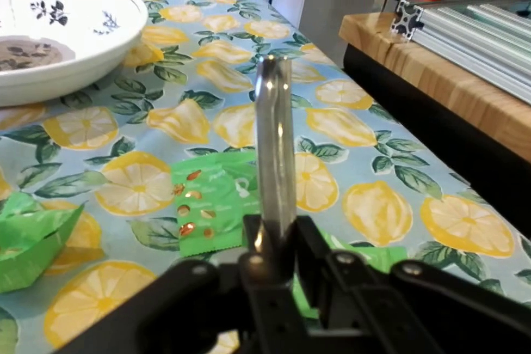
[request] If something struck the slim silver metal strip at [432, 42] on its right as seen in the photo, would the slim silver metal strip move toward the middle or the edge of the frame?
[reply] The middle.
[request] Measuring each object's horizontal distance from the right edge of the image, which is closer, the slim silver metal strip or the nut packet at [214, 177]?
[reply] The slim silver metal strip.
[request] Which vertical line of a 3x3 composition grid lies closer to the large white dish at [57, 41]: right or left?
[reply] Left.
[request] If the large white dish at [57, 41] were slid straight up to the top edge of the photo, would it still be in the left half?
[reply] Yes.
